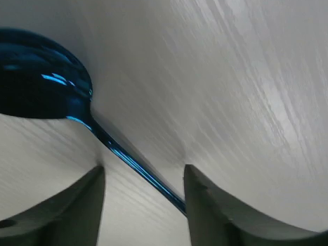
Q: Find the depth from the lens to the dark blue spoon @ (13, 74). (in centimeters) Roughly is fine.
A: roughly 9 cm
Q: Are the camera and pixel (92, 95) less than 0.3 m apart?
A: yes
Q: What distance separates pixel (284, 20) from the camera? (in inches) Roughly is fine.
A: roughly 4 in
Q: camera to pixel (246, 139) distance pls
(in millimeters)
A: roughly 150 mm
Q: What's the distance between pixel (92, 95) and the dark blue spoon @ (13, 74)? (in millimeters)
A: roughly 31 mm
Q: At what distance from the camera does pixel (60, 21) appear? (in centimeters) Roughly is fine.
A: roughly 9 cm
